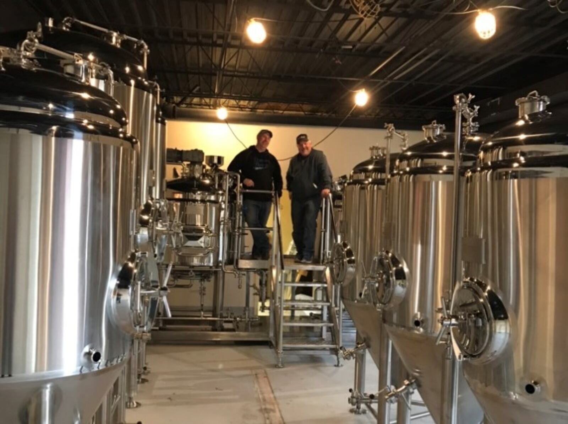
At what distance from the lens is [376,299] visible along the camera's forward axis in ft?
8.90

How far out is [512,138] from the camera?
63.6 inches

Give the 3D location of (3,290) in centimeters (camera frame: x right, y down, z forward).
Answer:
(-74, 21, 142)

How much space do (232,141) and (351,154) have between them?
207 centimetres

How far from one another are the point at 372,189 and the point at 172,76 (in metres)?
6.11

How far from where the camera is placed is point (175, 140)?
877 cm

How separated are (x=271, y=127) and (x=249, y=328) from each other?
3.79 m

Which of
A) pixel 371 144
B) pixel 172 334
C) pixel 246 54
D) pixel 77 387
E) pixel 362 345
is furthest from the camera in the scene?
pixel 371 144

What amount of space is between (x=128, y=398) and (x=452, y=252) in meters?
3.01

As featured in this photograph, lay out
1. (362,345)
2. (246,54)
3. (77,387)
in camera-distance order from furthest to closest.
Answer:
(246,54) → (362,345) → (77,387)

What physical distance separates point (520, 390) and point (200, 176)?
5095 millimetres

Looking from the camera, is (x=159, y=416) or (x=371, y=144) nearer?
(x=159, y=416)

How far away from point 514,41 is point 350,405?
175 inches

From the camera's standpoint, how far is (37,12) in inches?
222

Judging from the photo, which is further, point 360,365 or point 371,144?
point 371,144

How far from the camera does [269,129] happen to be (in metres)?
9.01

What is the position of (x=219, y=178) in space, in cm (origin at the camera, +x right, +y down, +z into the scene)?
(-74, -39, 614)

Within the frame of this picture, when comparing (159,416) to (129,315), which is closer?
(129,315)

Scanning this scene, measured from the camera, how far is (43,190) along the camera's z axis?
1.46 m

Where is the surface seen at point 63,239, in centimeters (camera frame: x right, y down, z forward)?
(-62, 8, 151)

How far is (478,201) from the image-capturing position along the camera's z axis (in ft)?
5.56

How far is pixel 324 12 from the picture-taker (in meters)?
5.34

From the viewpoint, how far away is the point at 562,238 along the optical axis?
4.64 feet
